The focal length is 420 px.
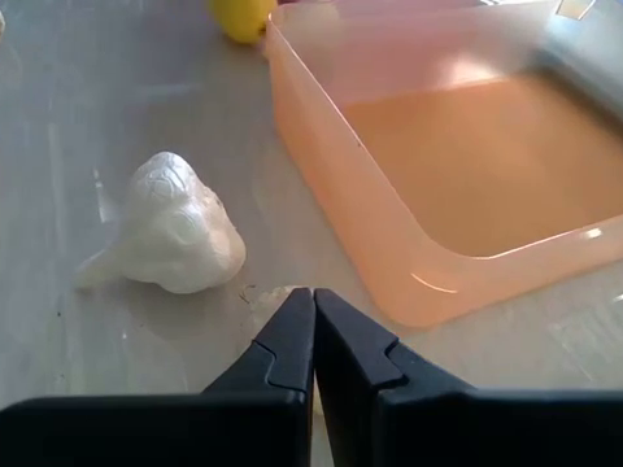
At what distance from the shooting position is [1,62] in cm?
27.9

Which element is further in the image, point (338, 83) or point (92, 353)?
point (338, 83)

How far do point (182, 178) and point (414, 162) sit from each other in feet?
0.526

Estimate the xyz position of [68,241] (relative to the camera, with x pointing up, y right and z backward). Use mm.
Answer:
(-4, -120, -198)

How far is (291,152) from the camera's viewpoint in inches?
10.21

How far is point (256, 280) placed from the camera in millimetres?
202

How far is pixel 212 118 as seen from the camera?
27.3 centimetres

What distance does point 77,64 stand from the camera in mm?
290

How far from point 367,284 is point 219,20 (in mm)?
233

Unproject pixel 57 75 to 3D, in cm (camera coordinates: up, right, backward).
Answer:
(11.0, -17.6, -27.8)

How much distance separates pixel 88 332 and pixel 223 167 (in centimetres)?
11.8

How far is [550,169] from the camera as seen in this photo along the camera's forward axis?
28.9 cm

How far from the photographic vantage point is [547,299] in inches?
8.69

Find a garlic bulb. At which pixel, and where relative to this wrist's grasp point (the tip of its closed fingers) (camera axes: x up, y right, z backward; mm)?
(165, 232), offset (19, -57, -47)

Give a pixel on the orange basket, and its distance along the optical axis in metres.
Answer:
(479, 169), 0.279 metres

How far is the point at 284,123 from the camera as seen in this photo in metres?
0.255

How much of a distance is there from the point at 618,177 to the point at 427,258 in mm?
223

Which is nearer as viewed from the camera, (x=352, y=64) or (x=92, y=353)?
(x=92, y=353)

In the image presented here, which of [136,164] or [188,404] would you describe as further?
[136,164]
